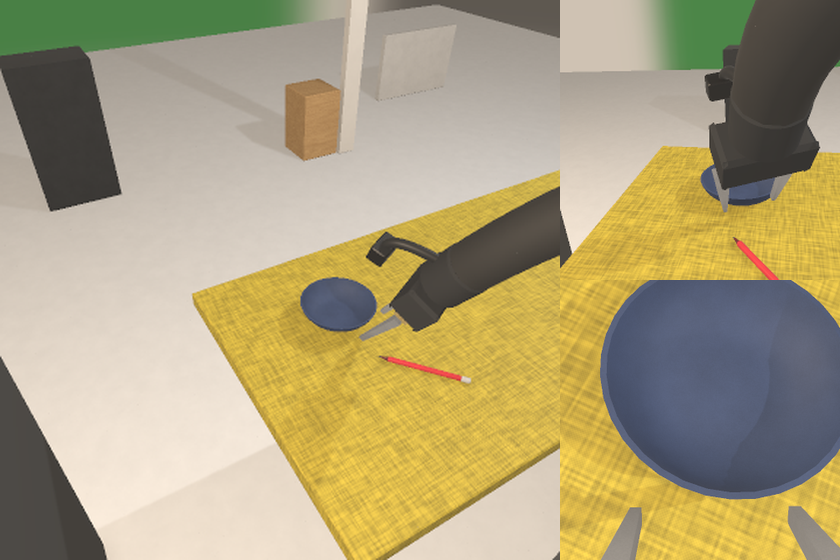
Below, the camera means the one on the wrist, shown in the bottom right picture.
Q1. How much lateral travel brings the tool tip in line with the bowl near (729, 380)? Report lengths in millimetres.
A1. Right: 13 millimetres

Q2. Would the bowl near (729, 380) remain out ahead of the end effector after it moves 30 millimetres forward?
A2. Yes

